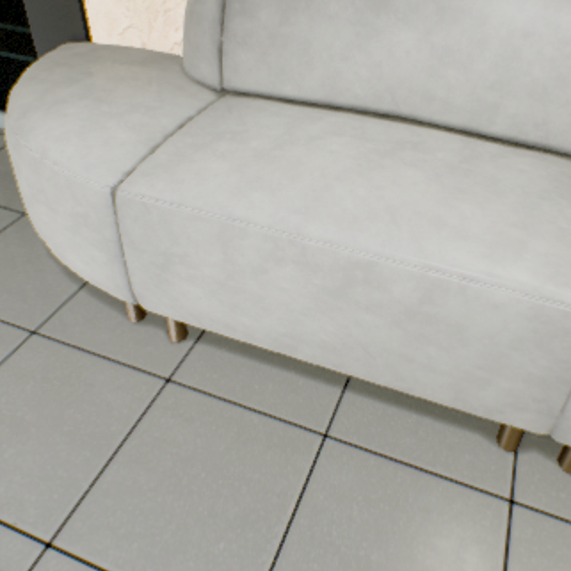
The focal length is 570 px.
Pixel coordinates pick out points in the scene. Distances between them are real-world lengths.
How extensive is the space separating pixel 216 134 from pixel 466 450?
1131 mm

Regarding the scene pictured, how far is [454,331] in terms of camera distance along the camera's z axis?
132cm

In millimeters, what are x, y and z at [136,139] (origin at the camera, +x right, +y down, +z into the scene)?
(-427, -429, 1627)

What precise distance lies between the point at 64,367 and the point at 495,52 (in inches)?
61.8

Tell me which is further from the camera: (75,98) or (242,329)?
(75,98)

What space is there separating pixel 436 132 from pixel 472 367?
701 millimetres

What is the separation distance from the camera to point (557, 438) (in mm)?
1436

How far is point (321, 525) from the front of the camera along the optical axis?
1.47 metres

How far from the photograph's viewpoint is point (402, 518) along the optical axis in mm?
1477

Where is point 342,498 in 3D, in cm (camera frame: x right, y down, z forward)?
(15, 52, 152)

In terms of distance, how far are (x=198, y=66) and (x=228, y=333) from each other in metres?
0.91

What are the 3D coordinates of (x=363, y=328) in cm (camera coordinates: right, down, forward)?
(20, 10, 143)

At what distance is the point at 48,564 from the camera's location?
1.42m

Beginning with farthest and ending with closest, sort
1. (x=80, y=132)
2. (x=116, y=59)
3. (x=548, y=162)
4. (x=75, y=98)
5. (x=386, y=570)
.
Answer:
(x=116, y=59) > (x=75, y=98) > (x=80, y=132) > (x=548, y=162) > (x=386, y=570)

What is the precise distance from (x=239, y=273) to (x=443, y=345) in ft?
1.76

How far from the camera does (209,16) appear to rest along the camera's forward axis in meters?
1.76

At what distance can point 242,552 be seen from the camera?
1430 millimetres

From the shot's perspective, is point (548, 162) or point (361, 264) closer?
point (361, 264)

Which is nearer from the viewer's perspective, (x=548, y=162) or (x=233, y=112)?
(x=548, y=162)

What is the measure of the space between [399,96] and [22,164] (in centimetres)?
115

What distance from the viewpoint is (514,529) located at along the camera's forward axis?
4.76ft

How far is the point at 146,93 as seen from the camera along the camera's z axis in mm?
1814

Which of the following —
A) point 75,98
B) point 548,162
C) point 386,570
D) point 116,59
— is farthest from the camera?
point 116,59
